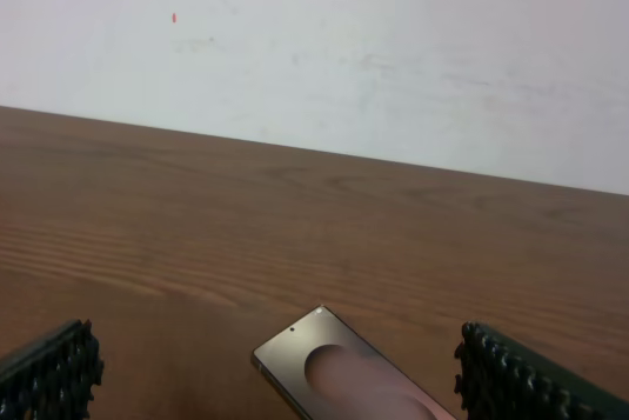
**Question:** How far should you strafe to line up with the phone? Report lengths in centimetres. No need to be exact.
**Answer:** right: 3 centimeters

**Question:** Project the fingertip-to-phone vector onto the approach axis: how long is it? Report lengths in centimetres. No need to be exact.
**Answer:** about 11 centimeters

